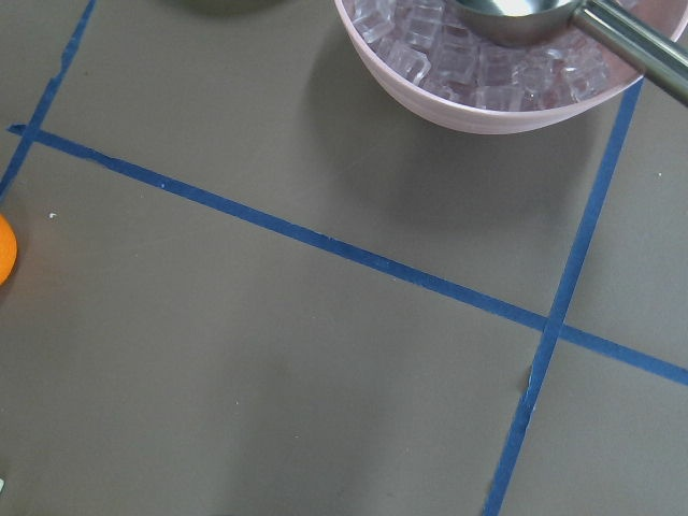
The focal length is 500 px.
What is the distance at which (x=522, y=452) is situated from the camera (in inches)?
12.55

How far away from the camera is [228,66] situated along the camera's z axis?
370 mm

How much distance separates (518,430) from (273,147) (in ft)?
0.833

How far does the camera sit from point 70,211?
1.183 feet

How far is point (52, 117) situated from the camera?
372 mm

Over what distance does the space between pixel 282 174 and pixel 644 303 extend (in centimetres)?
26.0

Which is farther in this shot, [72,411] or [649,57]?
[72,411]

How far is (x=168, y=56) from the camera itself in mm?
374

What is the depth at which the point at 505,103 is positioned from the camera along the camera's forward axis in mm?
299

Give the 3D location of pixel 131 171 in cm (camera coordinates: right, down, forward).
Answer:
(-15.6, -6.2, 36.2)

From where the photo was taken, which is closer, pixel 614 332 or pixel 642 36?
pixel 642 36

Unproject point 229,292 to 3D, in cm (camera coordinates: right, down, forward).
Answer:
(-8.0, 2.5, 34.5)

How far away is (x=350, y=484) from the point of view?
322 millimetres

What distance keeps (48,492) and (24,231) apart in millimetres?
182

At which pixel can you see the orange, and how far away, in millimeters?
[3, 248], 339 millimeters

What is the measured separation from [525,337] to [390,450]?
0.116 meters

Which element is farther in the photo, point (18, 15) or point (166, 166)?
point (18, 15)

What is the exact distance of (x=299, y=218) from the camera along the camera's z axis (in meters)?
0.350
